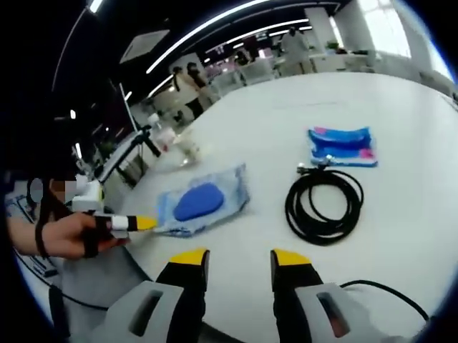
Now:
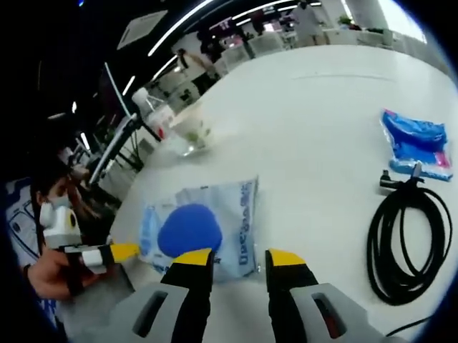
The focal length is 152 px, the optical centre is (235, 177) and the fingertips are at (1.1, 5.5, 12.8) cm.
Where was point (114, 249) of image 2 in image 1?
[138, 220]
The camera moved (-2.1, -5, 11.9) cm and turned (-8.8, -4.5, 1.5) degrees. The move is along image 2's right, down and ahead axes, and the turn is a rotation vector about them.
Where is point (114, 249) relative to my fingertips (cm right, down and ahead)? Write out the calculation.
In image 1: (138, 220)
Lens distortion: too large to triangulate
Depth: about 14.5 cm
Right of the camera: about -17.0 cm
Down from the camera: about 10.2 cm
Offset = (right, down, depth) - fingertips = (-17.0, 10.2, 14.5) - (1.1, 5.5, 12.8) = (-18.1, 4.7, 1.7) cm
Between the fingers? no
